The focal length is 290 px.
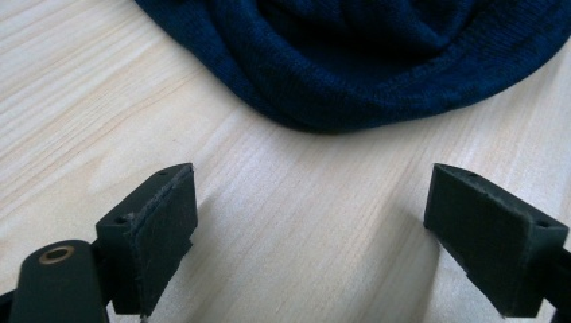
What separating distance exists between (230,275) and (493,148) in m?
0.117

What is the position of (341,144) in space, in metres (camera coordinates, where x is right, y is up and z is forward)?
(0.023, 0.007, 0.122)

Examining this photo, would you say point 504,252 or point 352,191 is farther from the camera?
point 352,191

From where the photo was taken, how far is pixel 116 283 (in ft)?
0.206

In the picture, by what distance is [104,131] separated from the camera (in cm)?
12.4

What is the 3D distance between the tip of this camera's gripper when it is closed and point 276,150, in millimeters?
19

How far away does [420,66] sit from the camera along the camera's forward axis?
0.129 meters

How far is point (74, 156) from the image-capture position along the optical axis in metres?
0.118

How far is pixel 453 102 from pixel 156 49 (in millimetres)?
137

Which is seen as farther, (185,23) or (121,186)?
(185,23)

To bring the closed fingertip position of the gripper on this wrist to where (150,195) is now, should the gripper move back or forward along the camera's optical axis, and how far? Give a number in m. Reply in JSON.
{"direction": "back", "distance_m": 0.042}

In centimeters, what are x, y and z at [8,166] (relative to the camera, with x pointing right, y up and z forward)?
(-11.1, -0.2, 11.6)

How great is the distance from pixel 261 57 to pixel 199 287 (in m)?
0.084

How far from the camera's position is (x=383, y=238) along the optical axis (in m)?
0.105

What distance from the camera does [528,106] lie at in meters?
0.132

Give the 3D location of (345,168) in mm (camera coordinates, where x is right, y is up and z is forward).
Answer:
(24, -3, 117)

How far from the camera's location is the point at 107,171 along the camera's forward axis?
0.116 meters

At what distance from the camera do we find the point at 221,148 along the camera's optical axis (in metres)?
0.121

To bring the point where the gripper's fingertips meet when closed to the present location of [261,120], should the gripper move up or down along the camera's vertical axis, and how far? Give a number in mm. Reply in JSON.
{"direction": "up", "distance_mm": 25}

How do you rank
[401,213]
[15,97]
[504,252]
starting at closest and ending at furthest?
[504,252] → [401,213] → [15,97]

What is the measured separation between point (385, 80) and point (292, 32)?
0.162 feet

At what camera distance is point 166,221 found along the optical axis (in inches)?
2.87

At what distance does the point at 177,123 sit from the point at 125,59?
4.9 centimetres

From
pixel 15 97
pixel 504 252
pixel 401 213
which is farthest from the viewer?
pixel 15 97

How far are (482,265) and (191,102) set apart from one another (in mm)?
121

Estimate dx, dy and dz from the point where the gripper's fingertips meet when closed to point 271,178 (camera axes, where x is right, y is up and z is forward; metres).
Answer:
(-0.015, 0.001, 0.001)
